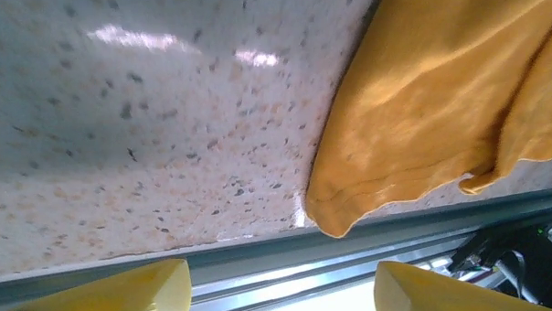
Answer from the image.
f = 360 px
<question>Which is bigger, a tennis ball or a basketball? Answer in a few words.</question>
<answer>A basketball.</answer>
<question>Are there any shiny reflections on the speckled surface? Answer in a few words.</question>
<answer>Yes, a few bright glare spots.</answer>
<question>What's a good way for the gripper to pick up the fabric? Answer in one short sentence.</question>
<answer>Pinch a raised fold of the fabric gently and lift it slowly.</answer>
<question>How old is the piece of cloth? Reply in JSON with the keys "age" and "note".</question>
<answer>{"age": null, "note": "The cloth's age can't be told from a photo."}</answer>
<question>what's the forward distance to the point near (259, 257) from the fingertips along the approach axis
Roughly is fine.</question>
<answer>3 inches.</answer>
